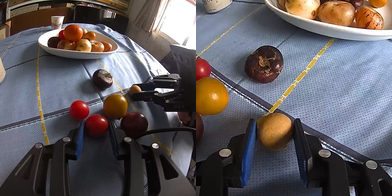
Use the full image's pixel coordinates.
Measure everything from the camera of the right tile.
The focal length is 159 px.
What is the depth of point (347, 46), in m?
0.18
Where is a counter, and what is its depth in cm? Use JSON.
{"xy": [351, 88], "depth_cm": 14.1}
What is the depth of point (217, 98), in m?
0.14
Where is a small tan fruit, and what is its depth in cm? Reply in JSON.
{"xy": [274, 130], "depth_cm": 10.9}
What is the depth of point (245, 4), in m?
0.31
